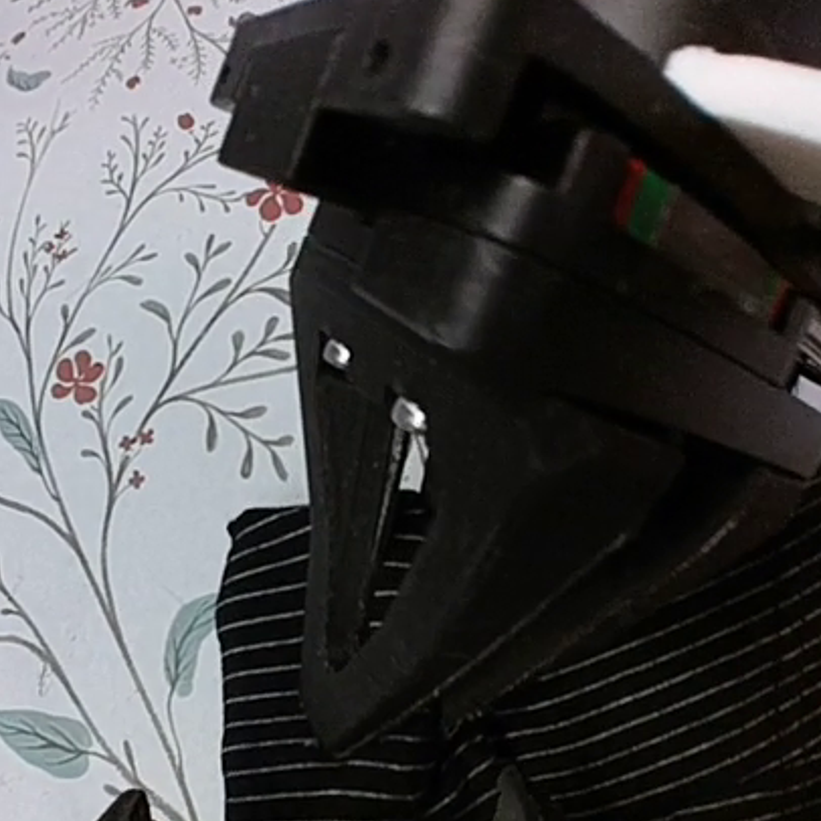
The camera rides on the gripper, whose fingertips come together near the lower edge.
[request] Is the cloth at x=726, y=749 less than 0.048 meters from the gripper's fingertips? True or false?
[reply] false
